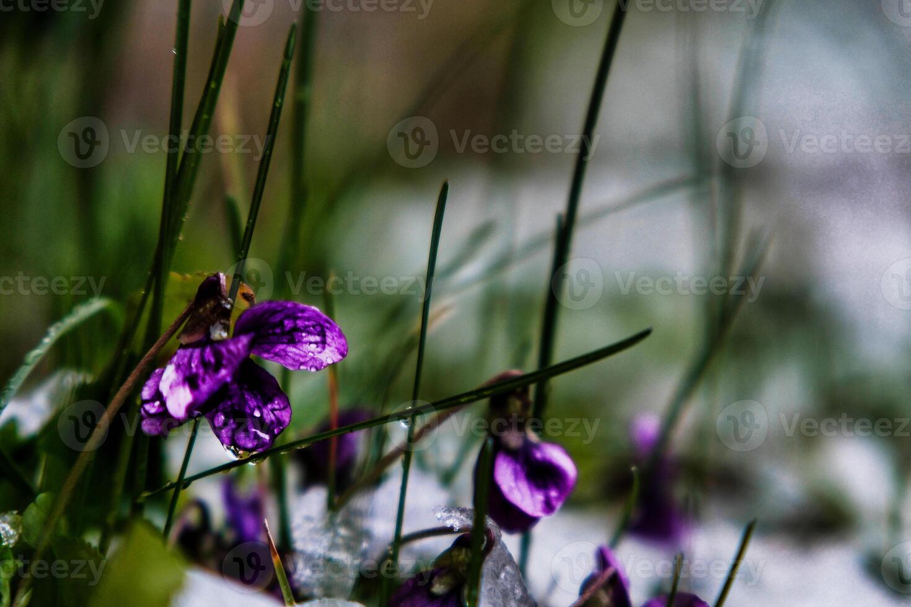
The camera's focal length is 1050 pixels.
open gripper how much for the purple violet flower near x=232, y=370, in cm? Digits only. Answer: 1.8
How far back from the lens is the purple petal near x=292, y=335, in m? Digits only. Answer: 0.090
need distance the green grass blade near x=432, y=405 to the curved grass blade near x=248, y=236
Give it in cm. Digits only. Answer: 2.2
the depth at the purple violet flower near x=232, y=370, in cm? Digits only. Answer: 8.6
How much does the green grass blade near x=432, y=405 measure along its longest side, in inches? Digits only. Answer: 1.7
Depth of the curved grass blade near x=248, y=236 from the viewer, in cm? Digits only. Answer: 9.1
